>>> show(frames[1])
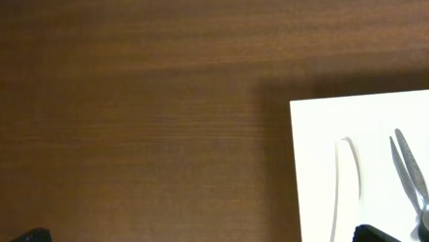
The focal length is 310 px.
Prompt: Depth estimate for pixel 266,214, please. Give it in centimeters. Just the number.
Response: 37.7

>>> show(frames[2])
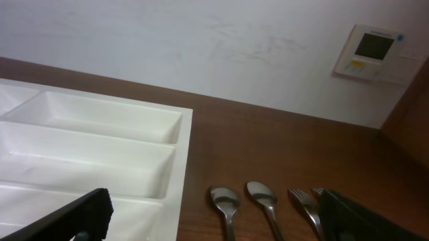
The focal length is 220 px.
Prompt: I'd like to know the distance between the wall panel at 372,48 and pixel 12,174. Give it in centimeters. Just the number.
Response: 76.7

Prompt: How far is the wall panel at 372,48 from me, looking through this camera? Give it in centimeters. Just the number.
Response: 55.3

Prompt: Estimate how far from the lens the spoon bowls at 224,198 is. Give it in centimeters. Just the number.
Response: 31.0

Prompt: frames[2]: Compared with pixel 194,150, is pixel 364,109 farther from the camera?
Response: yes

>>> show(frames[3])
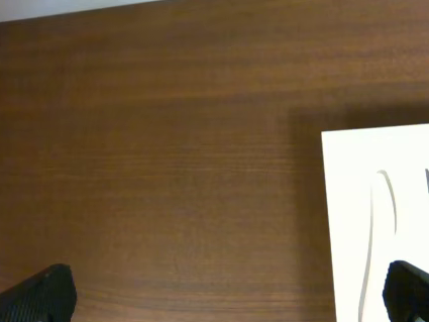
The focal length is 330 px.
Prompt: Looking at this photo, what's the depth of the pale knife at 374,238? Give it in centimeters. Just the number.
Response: 35.2

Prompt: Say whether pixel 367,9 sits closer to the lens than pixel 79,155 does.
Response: yes

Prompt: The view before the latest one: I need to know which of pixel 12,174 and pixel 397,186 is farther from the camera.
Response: pixel 397,186

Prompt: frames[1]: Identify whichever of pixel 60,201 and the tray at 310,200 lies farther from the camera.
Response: pixel 60,201

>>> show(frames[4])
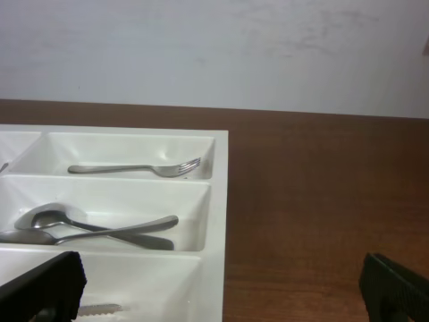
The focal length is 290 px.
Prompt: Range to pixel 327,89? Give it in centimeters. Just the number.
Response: 58.3

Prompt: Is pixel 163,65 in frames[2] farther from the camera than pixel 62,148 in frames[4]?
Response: yes

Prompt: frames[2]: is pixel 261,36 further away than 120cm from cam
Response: no

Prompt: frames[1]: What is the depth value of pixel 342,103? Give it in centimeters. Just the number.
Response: 33.9

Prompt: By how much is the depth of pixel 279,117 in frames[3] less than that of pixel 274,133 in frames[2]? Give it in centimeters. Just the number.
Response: 12.0

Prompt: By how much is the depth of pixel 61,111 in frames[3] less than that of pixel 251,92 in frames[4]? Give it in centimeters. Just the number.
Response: 11.8

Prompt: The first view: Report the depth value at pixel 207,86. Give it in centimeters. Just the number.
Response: 42.0

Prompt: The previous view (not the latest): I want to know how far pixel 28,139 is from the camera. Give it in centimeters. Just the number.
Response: 48.9

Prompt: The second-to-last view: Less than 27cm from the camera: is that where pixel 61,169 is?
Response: no

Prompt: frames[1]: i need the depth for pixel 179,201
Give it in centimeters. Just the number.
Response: 39.7

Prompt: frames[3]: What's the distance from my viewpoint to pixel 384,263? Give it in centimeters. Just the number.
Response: 34.6

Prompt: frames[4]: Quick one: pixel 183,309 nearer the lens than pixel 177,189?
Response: yes

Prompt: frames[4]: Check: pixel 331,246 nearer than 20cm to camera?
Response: no

